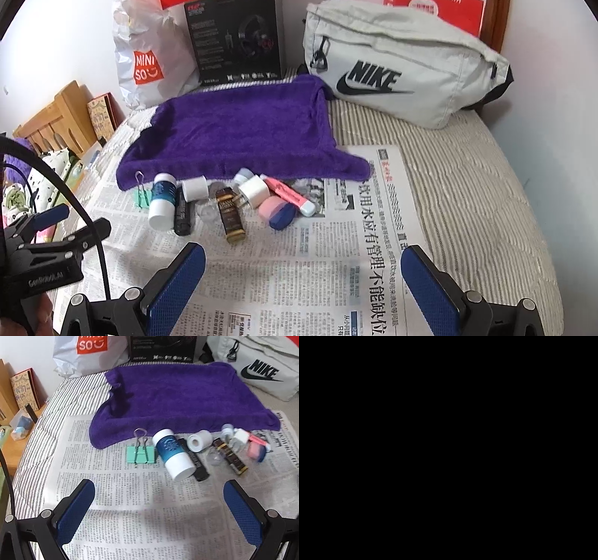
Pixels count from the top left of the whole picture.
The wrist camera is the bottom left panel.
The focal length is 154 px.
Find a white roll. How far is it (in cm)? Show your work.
Position in the image: (199, 438)
Endpoints: (188, 447), (211, 435)
Size in pixels = √((211 − 188)² + (447 − 435)²) = 26 px
Actual size ≈ 4.3 cm
Depth = focal length × actual size ÷ size in pixels = 154 × 4.3 ÷ 26 = 25.5 cm
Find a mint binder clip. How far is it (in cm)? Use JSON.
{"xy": [141, 453], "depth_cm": 23.3}
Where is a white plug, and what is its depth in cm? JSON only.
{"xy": [239, 437], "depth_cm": 24.3}
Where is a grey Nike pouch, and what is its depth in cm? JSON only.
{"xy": [259, 362], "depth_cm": 34.2}
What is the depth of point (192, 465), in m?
0.201
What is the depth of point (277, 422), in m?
0.278
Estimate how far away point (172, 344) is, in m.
0.421
